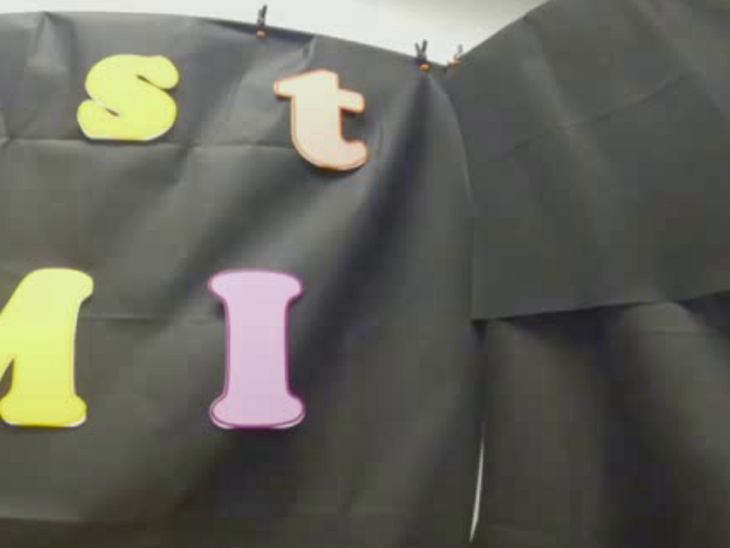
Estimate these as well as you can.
Prompt: the point at 164,2 or the point at 278,332 nearer to camera
Response: point at 278,332

Prompt: the point at 376,43 or the point at 398,366 nearer to camera
Response: point at 398,366

Prompt: the point at 495,157 or the point at 115,543 nearer to camera
Response: point at 115,543

Prompt: Need depth of the point at 203,91 from the camera. (in cm) Just the number.
Response: 105.7

